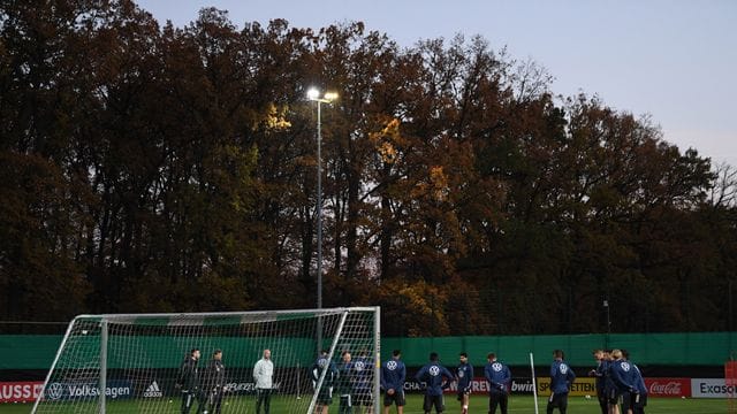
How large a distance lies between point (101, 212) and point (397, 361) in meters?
30.3

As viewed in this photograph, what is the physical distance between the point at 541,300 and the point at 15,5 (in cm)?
2578

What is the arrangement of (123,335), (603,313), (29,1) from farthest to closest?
1. (603,313)
2. (29,1)
3. (123,335)

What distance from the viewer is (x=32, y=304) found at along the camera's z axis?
153ft

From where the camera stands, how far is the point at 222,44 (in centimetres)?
5088

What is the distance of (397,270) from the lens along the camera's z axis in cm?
5525

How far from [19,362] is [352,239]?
1950 cm

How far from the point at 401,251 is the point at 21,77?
19.0m

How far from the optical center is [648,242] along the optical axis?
65.5m

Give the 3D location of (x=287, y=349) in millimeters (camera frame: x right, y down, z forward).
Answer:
(-2692, 4716, 36406)

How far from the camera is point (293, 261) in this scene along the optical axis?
56.1 m

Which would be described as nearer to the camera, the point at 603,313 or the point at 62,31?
the point at 62,31

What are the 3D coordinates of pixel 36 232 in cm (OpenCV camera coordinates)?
(-1374, 107, 4541)

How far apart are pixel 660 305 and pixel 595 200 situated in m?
10.7

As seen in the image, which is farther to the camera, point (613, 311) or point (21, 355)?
point (613, 311)

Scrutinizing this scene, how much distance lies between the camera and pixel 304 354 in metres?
37.6

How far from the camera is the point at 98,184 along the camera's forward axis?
5331 centimetres

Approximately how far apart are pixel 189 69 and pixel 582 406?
2421cm

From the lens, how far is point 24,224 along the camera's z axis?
146 ft

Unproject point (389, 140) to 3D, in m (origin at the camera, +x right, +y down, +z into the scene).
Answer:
(1.01, -3.13, 51.81)

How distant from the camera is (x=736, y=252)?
68.4 m

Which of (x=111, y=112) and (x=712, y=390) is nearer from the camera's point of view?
(x=712, y=390)

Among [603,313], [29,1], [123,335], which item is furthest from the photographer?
[603,313]
